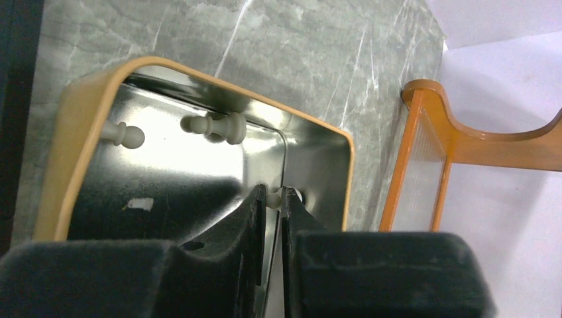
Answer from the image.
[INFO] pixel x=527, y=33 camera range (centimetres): 40.5
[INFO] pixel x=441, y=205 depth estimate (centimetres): 40.3
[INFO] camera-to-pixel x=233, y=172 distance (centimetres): 15.2
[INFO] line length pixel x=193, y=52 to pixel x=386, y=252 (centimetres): 12.8
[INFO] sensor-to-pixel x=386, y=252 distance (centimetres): 3.4
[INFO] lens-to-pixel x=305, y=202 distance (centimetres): 16.5
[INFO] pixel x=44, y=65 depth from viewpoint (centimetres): 9.3
